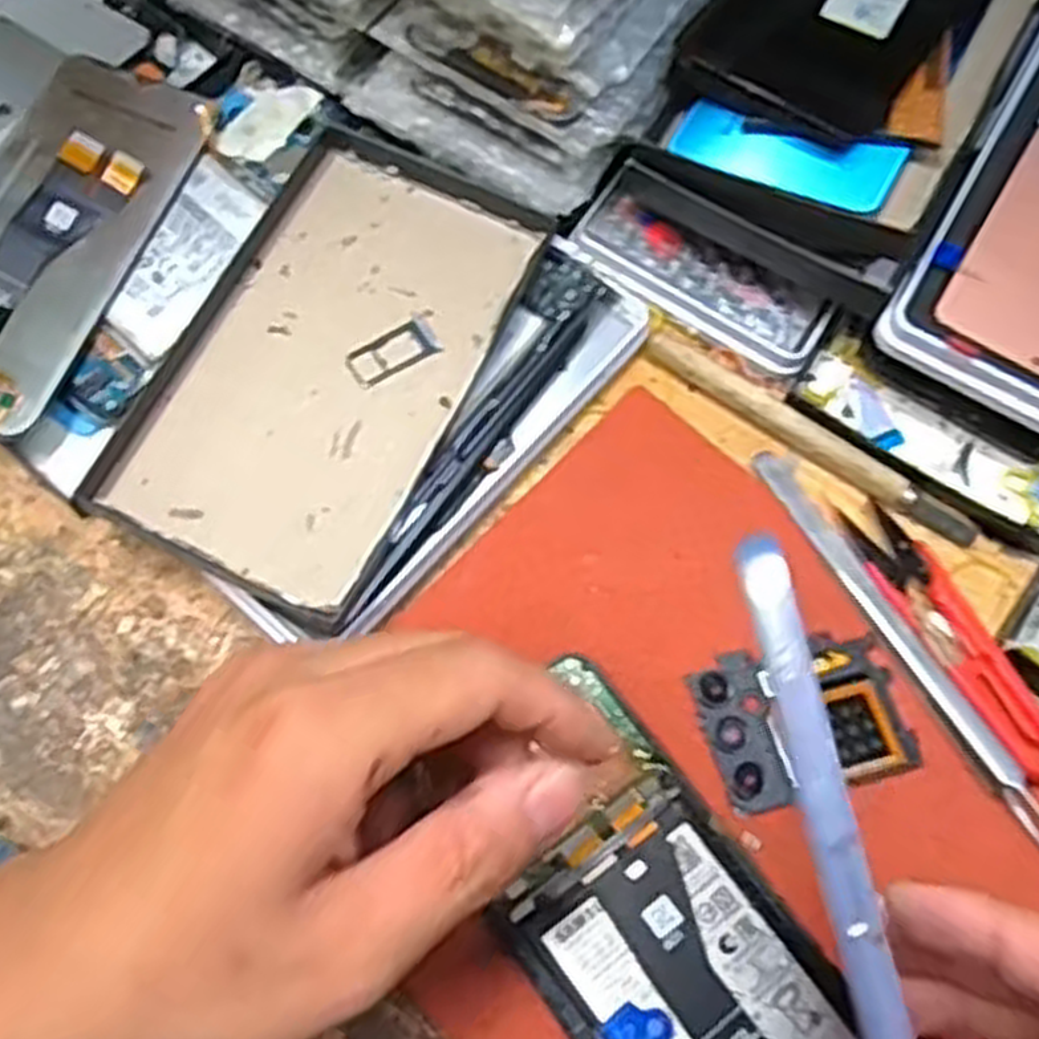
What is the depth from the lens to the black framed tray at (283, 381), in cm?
36.7
